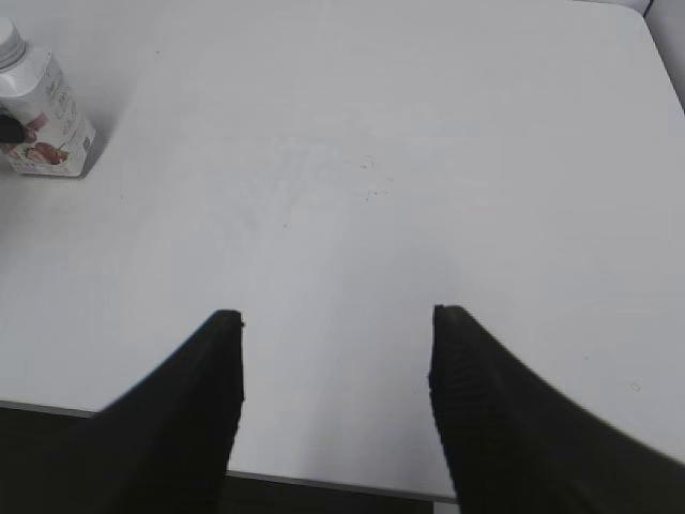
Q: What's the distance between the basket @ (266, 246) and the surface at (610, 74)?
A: not in view
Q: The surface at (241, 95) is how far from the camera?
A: roughly 52.3 cm
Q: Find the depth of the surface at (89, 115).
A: roughly 50.0 cm
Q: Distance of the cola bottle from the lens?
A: not in this picture
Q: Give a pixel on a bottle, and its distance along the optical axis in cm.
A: (45, 114), 38.6 cm
